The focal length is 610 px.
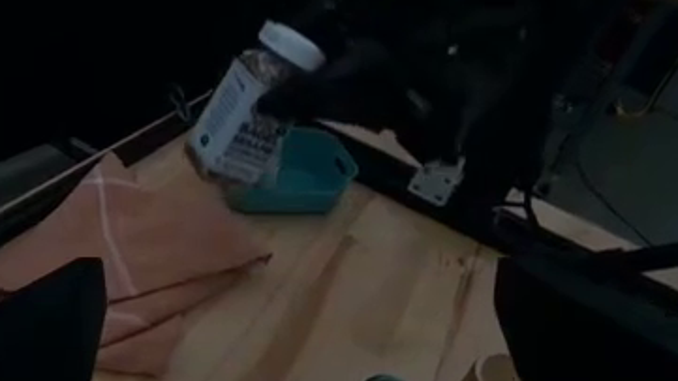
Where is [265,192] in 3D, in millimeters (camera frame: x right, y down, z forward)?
(-82, 2, 665)

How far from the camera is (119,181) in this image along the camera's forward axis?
0.597 m

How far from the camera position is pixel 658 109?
4.813 metres

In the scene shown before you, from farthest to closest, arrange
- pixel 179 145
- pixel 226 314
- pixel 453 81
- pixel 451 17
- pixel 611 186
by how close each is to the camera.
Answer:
pixel 611 186 → pixel 179 145 → pixel 226 314 → pixel 451 17 → pixel 453 81

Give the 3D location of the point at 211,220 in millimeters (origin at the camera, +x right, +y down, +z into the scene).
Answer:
(-124, 29, 578)

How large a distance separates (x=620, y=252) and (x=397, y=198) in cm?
26.3

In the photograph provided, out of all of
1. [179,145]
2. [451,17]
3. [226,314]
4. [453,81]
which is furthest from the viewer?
[179,145]

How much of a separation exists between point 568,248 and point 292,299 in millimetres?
394

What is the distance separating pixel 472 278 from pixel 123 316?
40.5 cm

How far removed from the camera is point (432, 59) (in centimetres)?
36.4

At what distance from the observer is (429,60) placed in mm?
363

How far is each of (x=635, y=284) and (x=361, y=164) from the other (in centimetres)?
36.0

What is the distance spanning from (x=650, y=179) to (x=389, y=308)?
11.236ft

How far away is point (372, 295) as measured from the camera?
0.641 meters

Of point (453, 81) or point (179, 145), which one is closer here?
point (453, 81)

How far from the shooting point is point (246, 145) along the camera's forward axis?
0.379m

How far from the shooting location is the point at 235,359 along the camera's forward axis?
509 millimetres

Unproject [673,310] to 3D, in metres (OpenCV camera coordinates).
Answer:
(0.386, 0.140, 0.776)

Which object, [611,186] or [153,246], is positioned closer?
[153,246]

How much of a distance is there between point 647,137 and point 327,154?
3.964 meters

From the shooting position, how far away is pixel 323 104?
38.1cm

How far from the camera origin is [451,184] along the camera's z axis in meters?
0.803

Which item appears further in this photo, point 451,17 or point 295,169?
point 295,169
